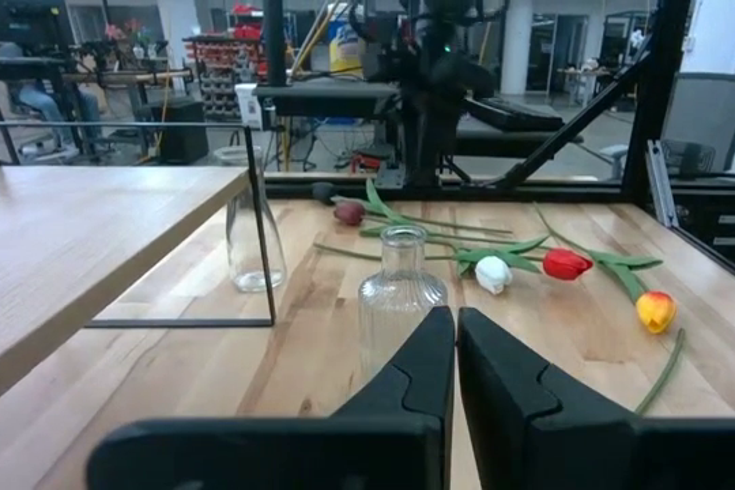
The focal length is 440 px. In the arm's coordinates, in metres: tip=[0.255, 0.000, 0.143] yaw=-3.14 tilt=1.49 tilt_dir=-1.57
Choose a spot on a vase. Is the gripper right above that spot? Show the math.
Vase: pixel (399, 294)
Where the gripper would land: below the picture
Offset right in the picture ≈ -0.021 m
Offset up in the picture ≈ 0.140 m
Picture right, in the arm's axes = (cos(yaw), sin(yaw)) = (cos(-3.14), sin(-3.14)) = (-1.000, -0.002)
Picture up, in the arm's axes = (-sin(yaw), cos(yaw)) = (0.002, -1.000)
Move = offset right × picture right + offset up × picture up = -0.021 × (-1.000, -0.002) + 0.140 × (0.002, -1.000) = (0.021, -0.140) m
Goal = tip + move = (0.255, 0.000) + (0.021, -0.140) = (0.276, -0.140) m
Distance to move = √(0.021² + (-0.140)²) = 0.142 m
Lined up (within 0.02 m)? 0.142 ≥ 0.02, so no
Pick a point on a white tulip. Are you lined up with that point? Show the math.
White tulip: pixel (492, 270)
Where the gripper would land: below the picture
Offset right in the picture ≈ 0.066 m
Offset up in the picture ≈ 0.307 m
Picture right, in the arm's axes = (cos(yaw), sin(yaw)) = (cos(-3.14), sin(-3.14)) = (-1.000, -0.002)
Picture up, in the arm's axes = (-sin(yaw), cos(yaw)) = (0.002, -1.000)
Move = offset right × picture right + offset up × picture up = 0.066 × (-1.000, -0.002) + 0.307 × (0.002, -1.000) = (-0.065, -0.307) m
Goal = tip + move = (0.255, 0.000) + (-0.065, -0.307) = (0.190, -0.307) m
Distance to move = √((-0.065)² + (-0.307)²) = 0.314 m
Lined up (within 0.02 m)? 0.314 ≥ 0.02, so no
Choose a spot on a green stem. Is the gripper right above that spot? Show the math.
Green stem: pixel (655, 389)
Where the gripper would land: below the picture
Offset right in the picture ≈ 0.165 m
Offset up in the picture ≈ 0.158 m
Picture right, in the arm's axes = (cos(yaw), sin(yaw)) = (cos(-3.14), sin(-3.14)) = (-1.000, -0.002)
Picture up, in the arm's axes = (-sin(yaw), cos(yaw)) = (0.002, -1.000)
Move = offset right × picture right + offset up × picture up = 0.165 × (-1.000, -0.002) + 0.158 × (0.002, -1.000) = (-0.165, -0.158) m
Goal = tip + move = (0.255, 0.000) + (-0.165, -0.158) = (0.090, -0.158) m
Distance to move = √((-0.165)² + (-0.158)²) = 0.228 m
Lined up (within 0.02 m)? 0.228 ≥ 0.02, so no
